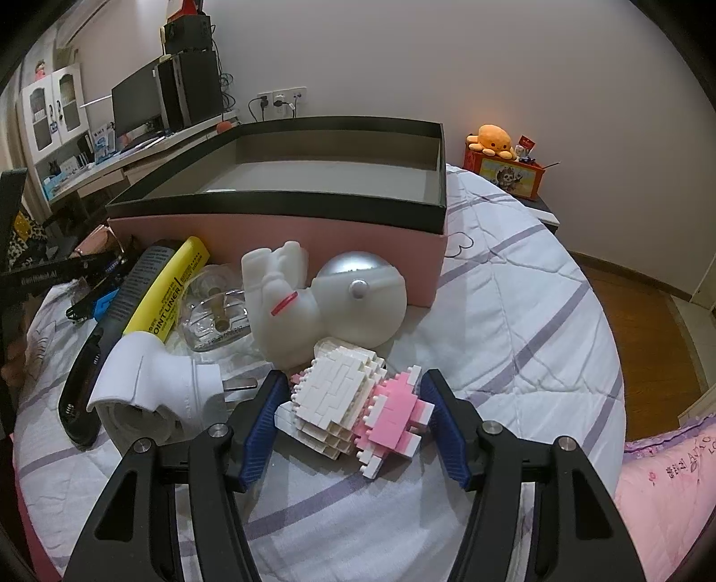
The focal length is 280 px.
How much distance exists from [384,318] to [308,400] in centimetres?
4.2

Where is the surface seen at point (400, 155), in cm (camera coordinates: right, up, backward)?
(5.5, 17.5, -28.2)

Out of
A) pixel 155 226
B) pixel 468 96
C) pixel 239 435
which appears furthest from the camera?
pixel 468 96

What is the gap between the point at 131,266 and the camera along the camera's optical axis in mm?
172

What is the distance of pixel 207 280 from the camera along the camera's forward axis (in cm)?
14.5

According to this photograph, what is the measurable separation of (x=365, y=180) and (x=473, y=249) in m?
0.134

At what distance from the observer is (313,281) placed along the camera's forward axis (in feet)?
0.354

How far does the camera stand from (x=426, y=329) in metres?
0.132

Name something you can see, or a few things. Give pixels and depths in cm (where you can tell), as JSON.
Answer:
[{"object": "yellow highlighter", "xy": [172, 291], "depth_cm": 13.2}, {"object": "white plug adapter", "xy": [148, 390], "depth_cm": 7.4}, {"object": "glass dish", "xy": [215, 314]}, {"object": "black comb", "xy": [112, 323]}]

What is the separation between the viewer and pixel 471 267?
16.4 cm

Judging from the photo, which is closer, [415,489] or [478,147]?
[415,489]

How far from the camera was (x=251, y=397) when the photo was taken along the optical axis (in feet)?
0.361

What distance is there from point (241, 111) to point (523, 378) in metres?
1.494

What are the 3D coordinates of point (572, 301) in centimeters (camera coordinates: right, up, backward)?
(14.6, 0.3, -14.0)

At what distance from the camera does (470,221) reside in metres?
0.202

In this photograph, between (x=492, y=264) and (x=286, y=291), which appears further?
(x=492, y=264)

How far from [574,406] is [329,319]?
0.407ft

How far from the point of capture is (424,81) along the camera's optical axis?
0.834 metres
